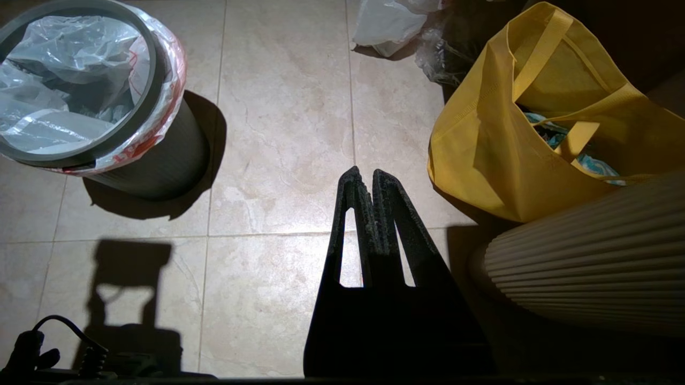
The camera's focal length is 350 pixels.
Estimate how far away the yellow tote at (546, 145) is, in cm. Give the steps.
Physical size ≈ 28.6 cm
Edge pixels: (485, 210), (618, 69)
Apparent size = sqrt((618 - 485)^2 + (210 - 69)^2) = 194 px
Depth = focal length * physical size / apparent size = 350 * 28.6 / 194 = 51.6 cm
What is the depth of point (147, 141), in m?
0.48
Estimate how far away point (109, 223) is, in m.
0.69
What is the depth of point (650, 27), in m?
0.66
